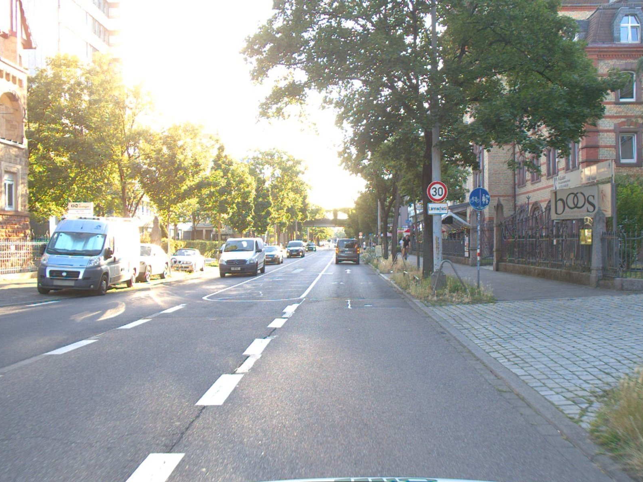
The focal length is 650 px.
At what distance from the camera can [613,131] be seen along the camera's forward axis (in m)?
33.3

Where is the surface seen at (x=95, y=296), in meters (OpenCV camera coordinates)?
(-7.45, 1.73, 21.83)

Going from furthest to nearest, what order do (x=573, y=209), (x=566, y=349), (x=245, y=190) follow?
(x=245, y=190)
(x=573, y=209)
(x=566, y=349)

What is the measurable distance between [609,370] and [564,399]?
138 centimetres

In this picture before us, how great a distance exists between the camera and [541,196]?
136 feet

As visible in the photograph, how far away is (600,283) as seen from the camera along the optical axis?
673 inches

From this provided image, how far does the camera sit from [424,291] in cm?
1786

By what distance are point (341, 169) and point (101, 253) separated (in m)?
28.1

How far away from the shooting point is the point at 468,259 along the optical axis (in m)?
35.6

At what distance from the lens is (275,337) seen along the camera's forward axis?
1058 centimetres

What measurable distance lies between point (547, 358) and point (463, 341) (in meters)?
2.05

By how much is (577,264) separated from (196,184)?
68.8 feet

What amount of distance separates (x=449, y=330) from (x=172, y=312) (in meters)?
6.68

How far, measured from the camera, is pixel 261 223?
70303mm

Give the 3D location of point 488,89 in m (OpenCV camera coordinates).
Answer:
(5.77, -5.00, 22.21)

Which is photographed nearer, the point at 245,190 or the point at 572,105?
the point at 572,105

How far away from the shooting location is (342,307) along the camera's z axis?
50.2 ft

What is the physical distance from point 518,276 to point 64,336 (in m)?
16.2

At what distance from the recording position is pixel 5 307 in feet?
60.6

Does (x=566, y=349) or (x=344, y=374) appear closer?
(x=344, y=374)

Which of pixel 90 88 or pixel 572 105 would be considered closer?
pixel 572 105

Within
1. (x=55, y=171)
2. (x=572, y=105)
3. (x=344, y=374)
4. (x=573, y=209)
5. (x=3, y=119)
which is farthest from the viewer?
(x=55, y=171)

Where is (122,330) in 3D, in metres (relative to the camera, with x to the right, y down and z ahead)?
(-3.55, 1.52, 11.78)
